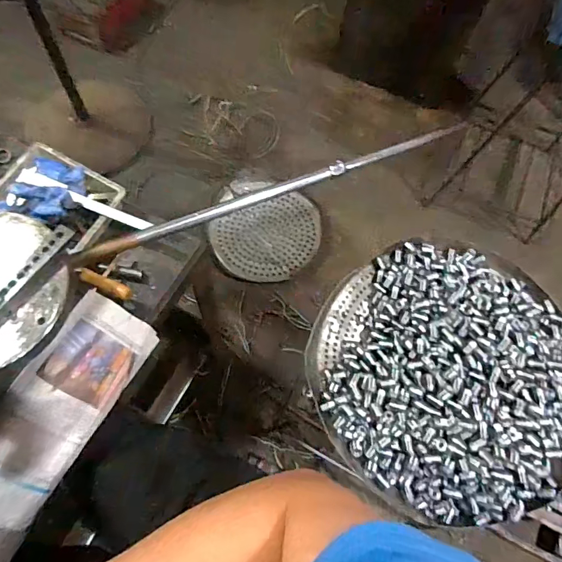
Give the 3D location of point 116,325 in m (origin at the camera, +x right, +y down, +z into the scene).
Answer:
(-0.215, 0.057, 0.552)

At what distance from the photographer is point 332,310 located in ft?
2.242

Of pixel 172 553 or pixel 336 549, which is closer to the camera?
pixel 336 549

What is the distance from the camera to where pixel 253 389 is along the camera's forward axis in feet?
4.411

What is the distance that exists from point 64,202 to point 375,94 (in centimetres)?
142.6

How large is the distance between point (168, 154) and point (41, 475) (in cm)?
110.2

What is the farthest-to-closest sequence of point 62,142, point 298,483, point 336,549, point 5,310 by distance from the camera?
point 62,142
point 5,310
point 298,483
point 336,549

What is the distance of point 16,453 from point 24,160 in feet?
1.368

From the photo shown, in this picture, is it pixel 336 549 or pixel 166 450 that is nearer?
pixel 336 549

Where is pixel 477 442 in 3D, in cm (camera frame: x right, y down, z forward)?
(24.8, 20.4, 57.5)

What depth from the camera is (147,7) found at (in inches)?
71.98

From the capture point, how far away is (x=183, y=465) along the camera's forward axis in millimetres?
1184

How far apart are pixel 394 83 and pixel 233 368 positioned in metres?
1.209

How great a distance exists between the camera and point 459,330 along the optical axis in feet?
2.049

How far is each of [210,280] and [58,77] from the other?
34.12 inches

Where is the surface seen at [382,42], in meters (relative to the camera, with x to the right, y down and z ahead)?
(0.366, -0.866, 1.549)

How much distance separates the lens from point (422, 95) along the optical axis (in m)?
1.637

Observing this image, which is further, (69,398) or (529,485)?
(529,485)

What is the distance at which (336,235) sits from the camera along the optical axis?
4.976ft

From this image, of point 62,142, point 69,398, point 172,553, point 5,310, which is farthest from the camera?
point 62,142

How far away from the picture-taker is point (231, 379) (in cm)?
131.2

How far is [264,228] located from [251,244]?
0.256ft

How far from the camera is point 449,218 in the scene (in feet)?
5.326
